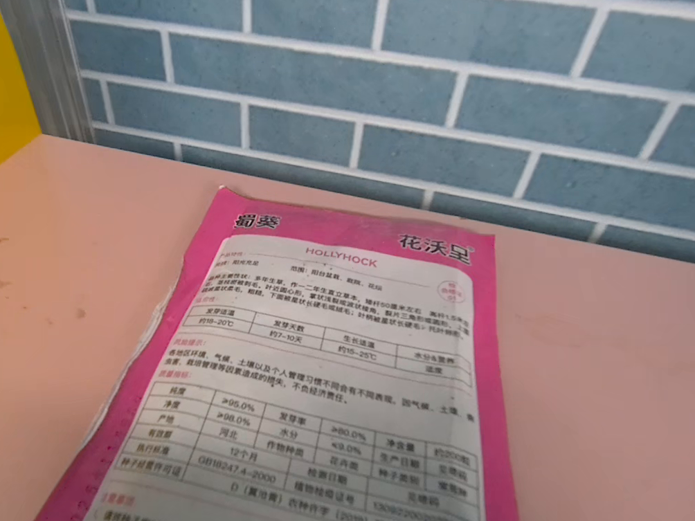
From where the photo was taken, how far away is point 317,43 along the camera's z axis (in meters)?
0.34

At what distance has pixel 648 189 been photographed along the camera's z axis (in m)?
0.35

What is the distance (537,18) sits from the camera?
308 millimetres

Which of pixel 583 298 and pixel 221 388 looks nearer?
pixel 221 388

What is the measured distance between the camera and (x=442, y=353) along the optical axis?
15.0 cm

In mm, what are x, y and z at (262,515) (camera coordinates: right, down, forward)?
(-20, 56, 102)

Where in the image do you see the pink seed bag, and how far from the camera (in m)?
[318, 406], 0.128 m

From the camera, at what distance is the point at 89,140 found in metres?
0.40

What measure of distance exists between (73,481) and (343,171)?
316mm

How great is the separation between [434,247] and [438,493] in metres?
0.10

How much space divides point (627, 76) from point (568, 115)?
1.32 inches

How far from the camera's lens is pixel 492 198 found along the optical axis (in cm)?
37.8

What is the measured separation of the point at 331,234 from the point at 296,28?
203mm

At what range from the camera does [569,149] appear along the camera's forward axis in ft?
1.14

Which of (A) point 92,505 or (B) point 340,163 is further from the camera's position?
(B) point 340,163

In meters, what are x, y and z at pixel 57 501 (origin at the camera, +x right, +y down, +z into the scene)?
(-0.069, 0.054, 0.098)

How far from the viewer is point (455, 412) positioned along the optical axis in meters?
0.14

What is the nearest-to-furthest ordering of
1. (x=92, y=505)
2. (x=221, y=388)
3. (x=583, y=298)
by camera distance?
(x=92, y=505) → (x=221, y=388) → (x=583, y=298)
